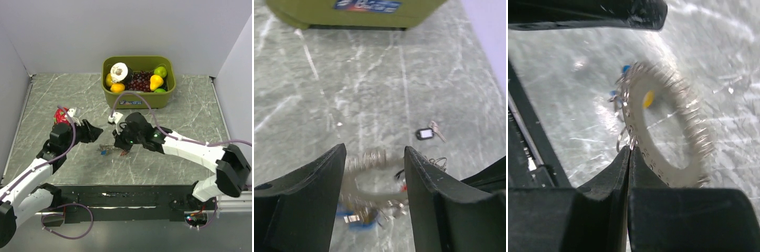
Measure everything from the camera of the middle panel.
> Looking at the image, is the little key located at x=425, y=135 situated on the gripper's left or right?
From what I can see, right.
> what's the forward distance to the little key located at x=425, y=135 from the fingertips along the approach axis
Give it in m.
It's 0.167 m.
